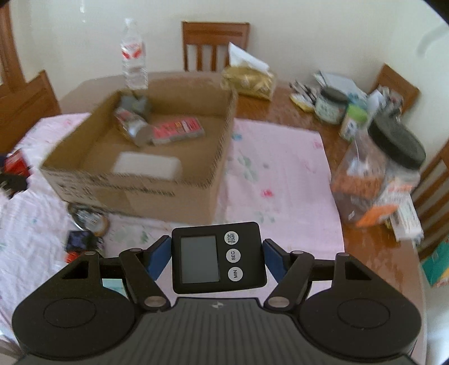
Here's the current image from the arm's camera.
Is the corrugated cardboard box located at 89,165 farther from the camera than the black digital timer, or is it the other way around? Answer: The corrugated cardboard box
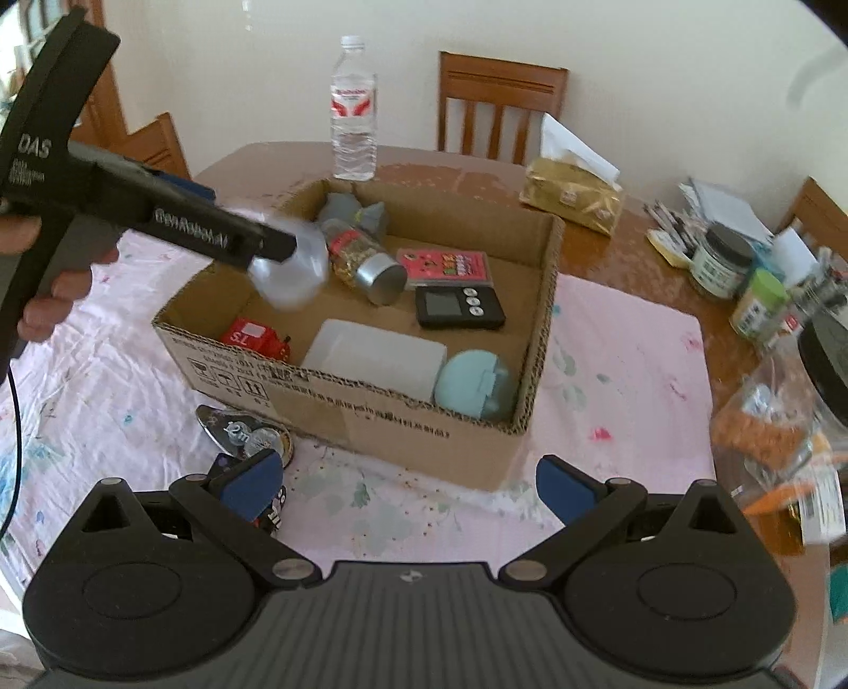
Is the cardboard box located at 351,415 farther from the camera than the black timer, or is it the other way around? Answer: The black timer
